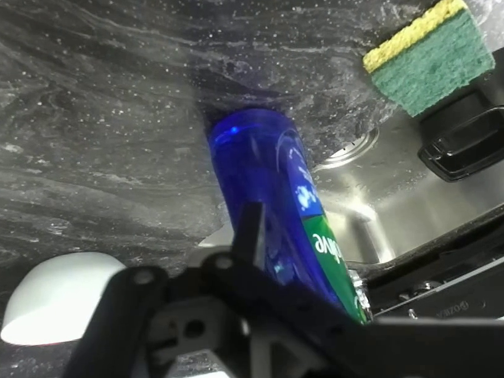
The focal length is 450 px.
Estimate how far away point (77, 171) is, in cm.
30.6
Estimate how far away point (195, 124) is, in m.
0.303
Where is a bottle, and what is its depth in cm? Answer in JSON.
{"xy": [258, 158], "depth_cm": 28.4}
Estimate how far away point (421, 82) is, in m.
0.320
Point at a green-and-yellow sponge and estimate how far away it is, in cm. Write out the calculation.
Pixel: (433, 57)
Edges: (379, 89), (477, 27)
Span in pixels = √((477 − 379)² + (89 − 27)²) = 116 px
True span ≈ 7.1 cm
Distance = focal length × true span ÷ span in pixels = 450 × 7.1 ÷ 116 = 27.5 cm
